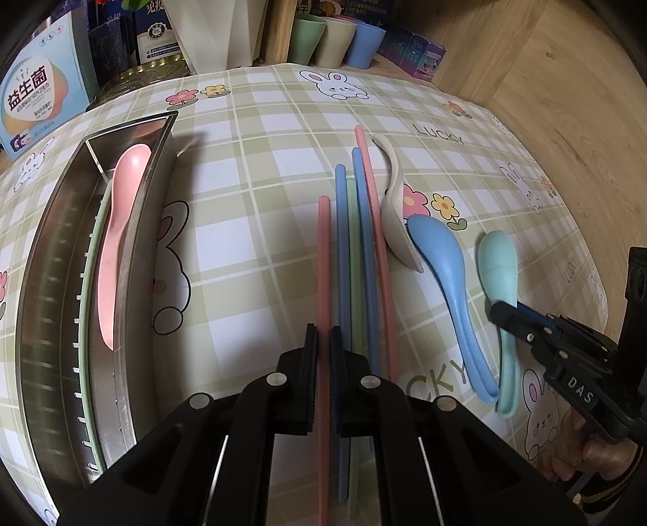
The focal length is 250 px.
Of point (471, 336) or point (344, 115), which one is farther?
point (344, 115)

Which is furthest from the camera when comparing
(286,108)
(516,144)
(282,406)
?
(516,144)

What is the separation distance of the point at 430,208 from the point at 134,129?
251mm

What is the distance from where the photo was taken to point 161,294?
0.121 m

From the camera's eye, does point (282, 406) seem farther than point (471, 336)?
No

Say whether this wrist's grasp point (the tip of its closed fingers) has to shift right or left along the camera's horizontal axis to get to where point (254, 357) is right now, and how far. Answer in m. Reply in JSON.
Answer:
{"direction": "left", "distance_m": 0.035}

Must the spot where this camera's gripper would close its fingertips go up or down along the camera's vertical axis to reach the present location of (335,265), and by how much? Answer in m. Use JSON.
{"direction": "up", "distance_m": 0.037}

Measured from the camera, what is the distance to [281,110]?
0.712ft

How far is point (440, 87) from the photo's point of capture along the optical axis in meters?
0.444

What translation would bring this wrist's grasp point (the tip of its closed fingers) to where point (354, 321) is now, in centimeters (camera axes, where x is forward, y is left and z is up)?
(0.7, -1.9, 0.5)

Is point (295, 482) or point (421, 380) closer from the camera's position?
point (295, 482)

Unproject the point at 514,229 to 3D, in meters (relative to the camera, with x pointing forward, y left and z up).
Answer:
(0.219, -0.219, 0.045)

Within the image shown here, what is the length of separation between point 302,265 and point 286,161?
9.2cm

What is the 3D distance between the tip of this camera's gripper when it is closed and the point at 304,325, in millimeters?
10

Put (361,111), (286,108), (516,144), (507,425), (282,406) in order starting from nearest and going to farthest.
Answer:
1. (282,406)
2. (507,425)
3. (286,108)
4. (361,111)
5. (516,144)

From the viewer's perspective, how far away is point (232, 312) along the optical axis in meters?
0.127

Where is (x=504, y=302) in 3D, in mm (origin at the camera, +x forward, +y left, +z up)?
(145, -133, -24)

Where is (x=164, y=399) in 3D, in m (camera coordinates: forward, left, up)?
(0.098, 0.082, -0.068)

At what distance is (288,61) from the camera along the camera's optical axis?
1.011 ft

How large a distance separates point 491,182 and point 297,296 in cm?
28.4

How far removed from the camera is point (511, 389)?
12.6 cm

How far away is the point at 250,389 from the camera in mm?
72

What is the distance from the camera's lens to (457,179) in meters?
0.226

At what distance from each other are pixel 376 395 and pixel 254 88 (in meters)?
0.321

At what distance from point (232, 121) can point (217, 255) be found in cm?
14.6

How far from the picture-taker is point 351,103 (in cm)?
25.1

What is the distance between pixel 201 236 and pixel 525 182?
1.510ft
